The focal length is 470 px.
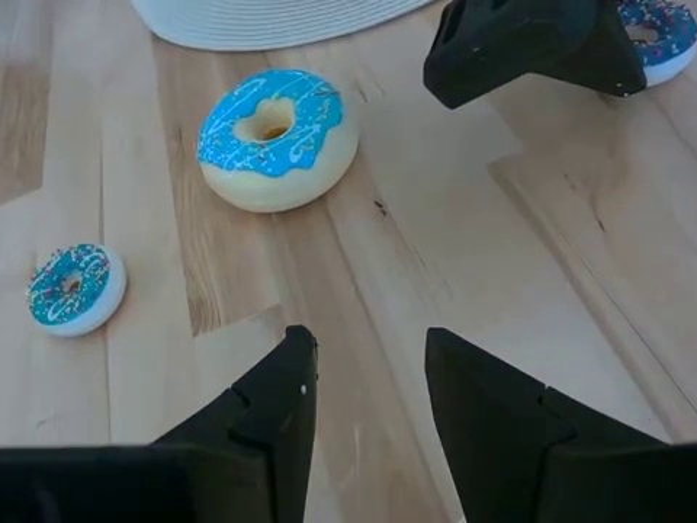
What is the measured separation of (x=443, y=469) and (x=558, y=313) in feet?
0.24

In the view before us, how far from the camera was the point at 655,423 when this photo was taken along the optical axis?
157 mm

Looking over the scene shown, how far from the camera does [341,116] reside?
0.22 metres

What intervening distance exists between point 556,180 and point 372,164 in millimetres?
85

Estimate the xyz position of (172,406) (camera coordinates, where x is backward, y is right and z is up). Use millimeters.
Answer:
(-196, -75, -61)

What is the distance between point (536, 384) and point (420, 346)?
0.358 ft

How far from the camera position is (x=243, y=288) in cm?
21.9

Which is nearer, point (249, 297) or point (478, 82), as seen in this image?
point (478, 82)

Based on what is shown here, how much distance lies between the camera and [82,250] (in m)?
0.23

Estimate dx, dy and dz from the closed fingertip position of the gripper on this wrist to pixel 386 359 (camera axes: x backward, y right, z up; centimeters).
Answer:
(-7.8, 0.9, -1.9)

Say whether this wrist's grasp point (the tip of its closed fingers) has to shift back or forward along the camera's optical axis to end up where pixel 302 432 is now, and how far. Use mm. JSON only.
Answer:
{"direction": "back", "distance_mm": 28}

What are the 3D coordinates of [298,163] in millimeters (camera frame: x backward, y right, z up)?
(-214, -23, 44)

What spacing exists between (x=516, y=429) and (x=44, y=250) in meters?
0.28

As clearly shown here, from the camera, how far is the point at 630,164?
20.8 centimetres

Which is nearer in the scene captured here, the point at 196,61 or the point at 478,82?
the point at 478,82

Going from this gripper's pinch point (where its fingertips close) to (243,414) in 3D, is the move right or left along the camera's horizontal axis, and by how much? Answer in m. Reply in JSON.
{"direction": "left", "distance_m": 0.020}

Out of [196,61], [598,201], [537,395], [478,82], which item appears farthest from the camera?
[196,61]

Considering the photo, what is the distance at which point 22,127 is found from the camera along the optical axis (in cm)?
33.0

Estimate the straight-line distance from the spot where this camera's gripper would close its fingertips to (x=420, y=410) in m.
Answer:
0.08

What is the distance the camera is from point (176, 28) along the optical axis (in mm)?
344

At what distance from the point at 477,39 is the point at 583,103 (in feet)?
0.30

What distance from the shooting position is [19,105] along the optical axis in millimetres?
346

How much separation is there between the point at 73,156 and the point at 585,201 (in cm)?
29.8

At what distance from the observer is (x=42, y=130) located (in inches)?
12.69

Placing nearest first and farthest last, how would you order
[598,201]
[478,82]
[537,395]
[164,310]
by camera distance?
[537,395], [478,82], [598,201], [164,310]

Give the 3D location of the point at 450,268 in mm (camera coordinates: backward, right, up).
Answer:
(-201, 43, -3)
